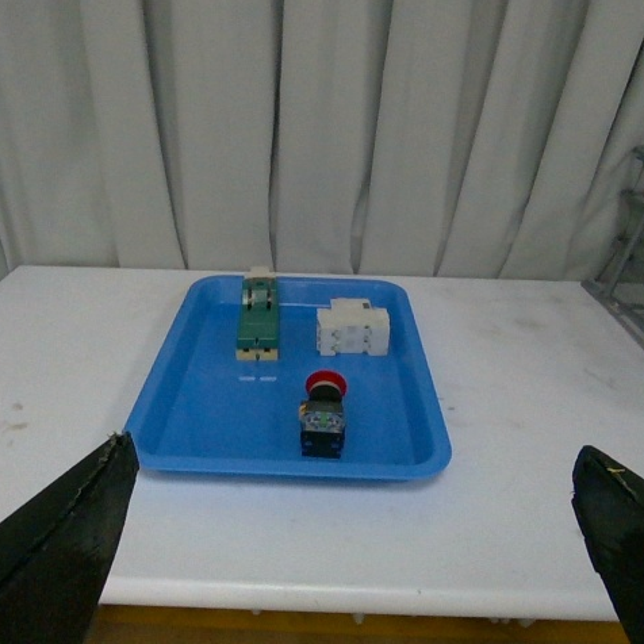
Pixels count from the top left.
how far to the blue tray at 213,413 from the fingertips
41.6 centimetres.

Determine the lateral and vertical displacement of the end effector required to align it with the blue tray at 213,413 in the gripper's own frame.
Left: 8.5 centimetres; down: 25.2 centimetres.

